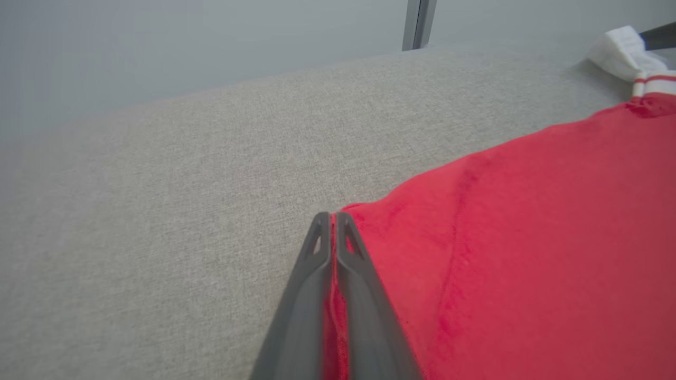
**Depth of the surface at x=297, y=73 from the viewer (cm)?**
26.3 centimetres

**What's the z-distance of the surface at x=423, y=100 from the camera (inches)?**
8.0 inches

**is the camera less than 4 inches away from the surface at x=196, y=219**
no

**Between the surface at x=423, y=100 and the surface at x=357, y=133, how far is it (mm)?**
65 millimetres

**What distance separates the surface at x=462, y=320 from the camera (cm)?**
9.8 centimetres

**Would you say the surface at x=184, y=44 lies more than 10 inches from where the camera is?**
yes

